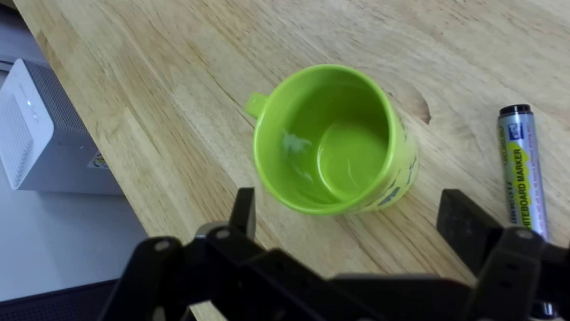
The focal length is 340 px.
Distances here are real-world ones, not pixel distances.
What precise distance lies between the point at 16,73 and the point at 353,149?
112.5 centimetres

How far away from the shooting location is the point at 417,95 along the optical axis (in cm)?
26.0

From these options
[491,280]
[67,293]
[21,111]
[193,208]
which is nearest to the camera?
[491,280]

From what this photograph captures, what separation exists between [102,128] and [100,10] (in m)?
0.171

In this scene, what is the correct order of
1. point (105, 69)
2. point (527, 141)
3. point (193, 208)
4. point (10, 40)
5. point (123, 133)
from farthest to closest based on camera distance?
point (10, 40) → point (105, 69) → point (123, 133) → point (193, 208) → point (527, 141)

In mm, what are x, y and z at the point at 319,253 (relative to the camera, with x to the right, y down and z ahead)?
(29, 77, 282)

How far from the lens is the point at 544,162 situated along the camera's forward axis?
219 mm

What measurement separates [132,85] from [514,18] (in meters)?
0.394

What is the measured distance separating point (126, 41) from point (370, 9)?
0.317m

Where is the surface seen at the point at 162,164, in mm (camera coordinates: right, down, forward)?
(-137, 4, 383)

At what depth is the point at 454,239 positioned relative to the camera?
146 mm

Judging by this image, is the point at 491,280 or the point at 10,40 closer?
the point at 491,280

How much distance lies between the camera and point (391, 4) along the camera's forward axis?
0.279m

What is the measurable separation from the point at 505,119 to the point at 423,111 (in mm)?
55

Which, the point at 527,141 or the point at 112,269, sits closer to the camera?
the point at 527,141

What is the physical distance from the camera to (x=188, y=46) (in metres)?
0.385

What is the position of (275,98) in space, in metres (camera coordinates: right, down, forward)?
(-0.006, -0.037, 0.208)

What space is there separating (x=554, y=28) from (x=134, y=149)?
40.7 centimetres

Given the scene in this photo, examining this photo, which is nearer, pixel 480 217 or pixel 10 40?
pixel 480 217

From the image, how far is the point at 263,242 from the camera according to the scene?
1.016 feet

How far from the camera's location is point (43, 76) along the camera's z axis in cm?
97.2

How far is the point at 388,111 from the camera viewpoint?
0.172 m

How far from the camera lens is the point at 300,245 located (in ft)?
0.956
